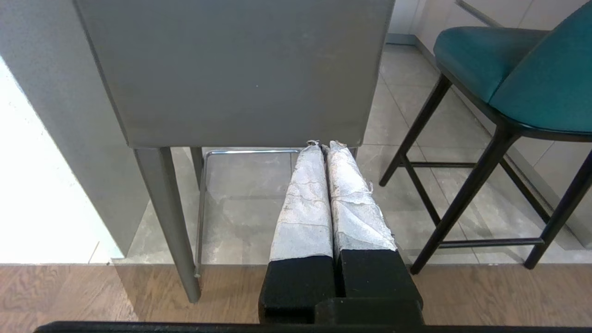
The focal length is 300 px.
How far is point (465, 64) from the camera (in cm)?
66.6
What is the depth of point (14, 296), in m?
0.770
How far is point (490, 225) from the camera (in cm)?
105.9
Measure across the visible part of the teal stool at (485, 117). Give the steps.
Physical size ≈ 58.5 cm
Edge pixels: (485, 27), (485, 246)
Size in pixels = 246 − 27 = 219 px
